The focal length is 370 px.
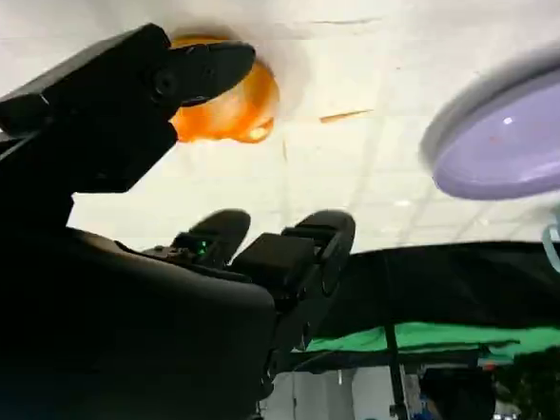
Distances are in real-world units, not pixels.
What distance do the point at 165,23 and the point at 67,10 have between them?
5.3 cm

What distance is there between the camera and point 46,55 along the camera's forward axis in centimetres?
23.2

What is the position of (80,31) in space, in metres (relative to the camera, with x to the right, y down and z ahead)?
(-0.117, -0.105, 0.218)

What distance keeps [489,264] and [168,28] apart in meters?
0.998

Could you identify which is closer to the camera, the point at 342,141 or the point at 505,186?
the point at 342,141

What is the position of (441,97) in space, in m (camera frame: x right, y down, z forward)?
(0.126, -0.088, 0.287)

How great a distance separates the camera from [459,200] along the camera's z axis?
46.4 centimetres

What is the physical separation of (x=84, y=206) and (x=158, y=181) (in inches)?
4.59

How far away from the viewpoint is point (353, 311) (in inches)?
36.01

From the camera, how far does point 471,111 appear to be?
302 mm

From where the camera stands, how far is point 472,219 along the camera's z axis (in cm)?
52.0

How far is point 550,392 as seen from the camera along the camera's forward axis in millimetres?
3431

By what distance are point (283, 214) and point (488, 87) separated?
0.266m

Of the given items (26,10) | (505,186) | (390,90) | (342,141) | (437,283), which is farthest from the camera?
(437,283)

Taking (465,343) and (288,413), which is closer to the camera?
(465,343)

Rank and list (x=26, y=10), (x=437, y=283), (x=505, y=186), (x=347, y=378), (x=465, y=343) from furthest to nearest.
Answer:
(x=347, y=378), (x=465, y=343), (x=437, y=283), (x=505, y=186), (x=26, y=10)

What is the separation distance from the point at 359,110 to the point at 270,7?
11.7 centimetres

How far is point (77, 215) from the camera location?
45.5 cm

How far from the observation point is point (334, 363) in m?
1.178

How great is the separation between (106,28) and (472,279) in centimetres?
98.4

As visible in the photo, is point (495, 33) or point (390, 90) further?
point (390, 90)

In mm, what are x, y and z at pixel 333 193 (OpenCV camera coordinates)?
(61, -19, 429)

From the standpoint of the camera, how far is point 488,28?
9.10 inches
